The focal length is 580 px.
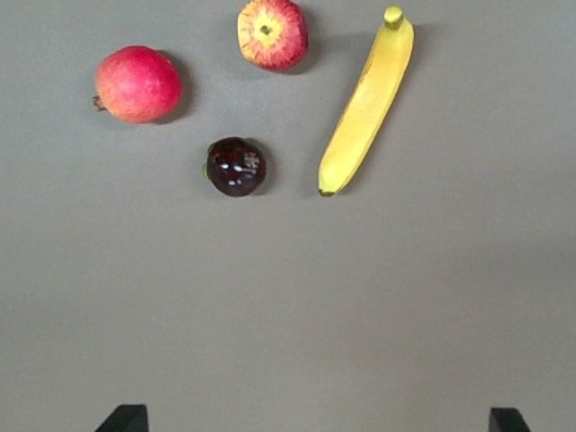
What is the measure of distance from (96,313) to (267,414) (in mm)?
229

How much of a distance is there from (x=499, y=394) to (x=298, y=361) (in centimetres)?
23.0

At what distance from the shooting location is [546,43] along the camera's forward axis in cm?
55.8

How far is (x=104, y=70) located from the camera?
57.3 centimetres

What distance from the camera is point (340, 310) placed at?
64.1cm

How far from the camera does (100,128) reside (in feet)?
2.139

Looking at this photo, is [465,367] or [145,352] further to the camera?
[145,352]

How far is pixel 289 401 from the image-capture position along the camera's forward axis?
66.8 cm

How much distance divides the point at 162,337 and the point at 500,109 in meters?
0.452

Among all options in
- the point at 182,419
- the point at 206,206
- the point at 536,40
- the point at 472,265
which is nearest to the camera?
the point at 536,40

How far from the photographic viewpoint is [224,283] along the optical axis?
0.658m

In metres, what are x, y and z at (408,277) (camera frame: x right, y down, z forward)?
(0.132, 0.068, 0.622)

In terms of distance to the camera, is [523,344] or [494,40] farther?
[523,344]

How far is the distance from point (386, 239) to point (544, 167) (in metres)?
0.182

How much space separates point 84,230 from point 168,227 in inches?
3.85

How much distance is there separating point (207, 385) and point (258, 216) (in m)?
0.209

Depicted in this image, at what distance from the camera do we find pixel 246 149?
23.06 inches

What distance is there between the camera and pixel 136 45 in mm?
630

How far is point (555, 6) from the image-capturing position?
0.551 metres

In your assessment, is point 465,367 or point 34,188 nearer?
point 465,367

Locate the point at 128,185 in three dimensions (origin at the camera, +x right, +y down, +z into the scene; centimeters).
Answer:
(-17.3, -3.3, 65.7)

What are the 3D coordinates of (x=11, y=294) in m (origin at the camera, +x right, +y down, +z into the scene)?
(-0.317, 0.091, 0.703)

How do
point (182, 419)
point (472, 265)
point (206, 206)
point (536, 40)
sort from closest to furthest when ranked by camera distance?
point (536, 40) → point (472, 265) → point (206, 206) → point (182, 419)
